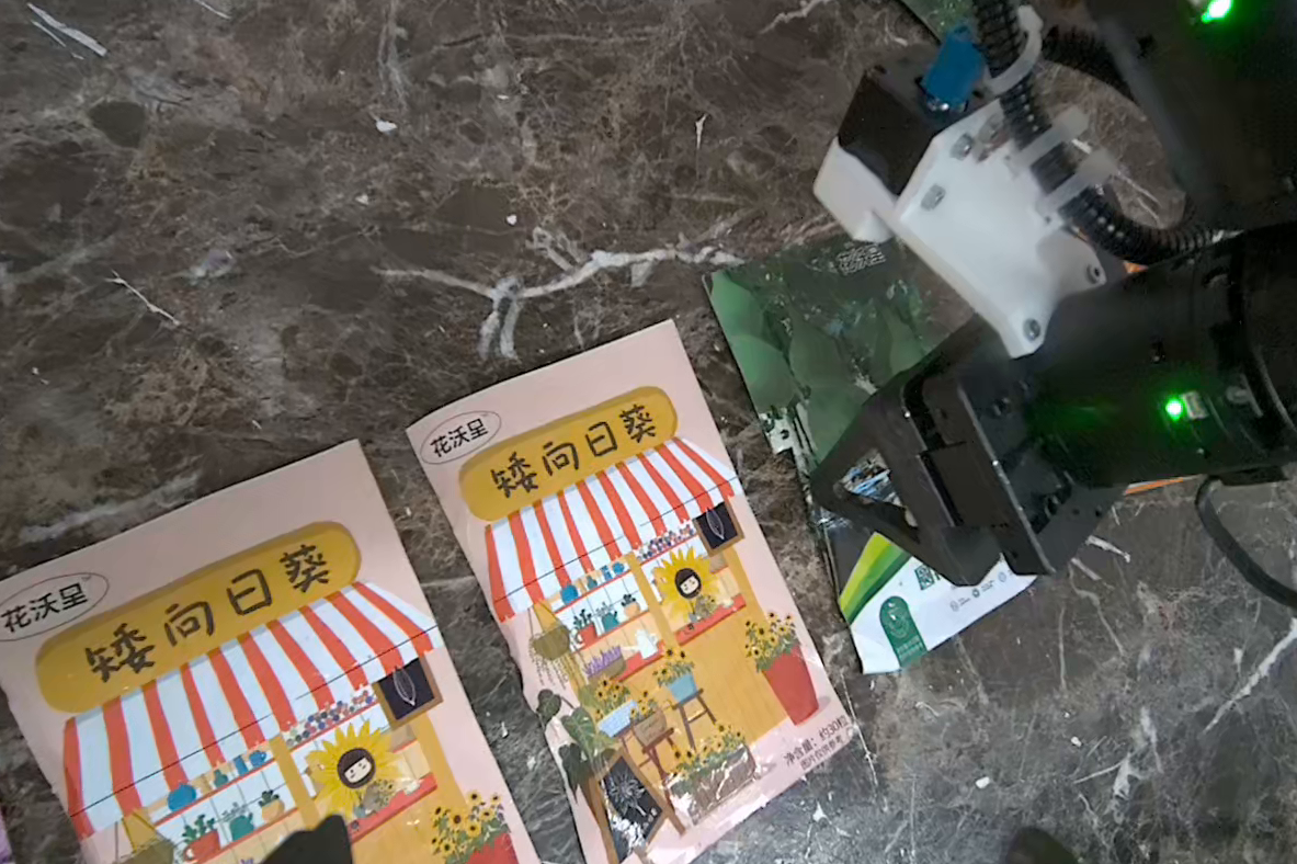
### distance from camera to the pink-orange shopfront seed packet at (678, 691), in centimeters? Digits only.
27

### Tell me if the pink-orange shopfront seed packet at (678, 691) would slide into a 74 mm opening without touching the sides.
no

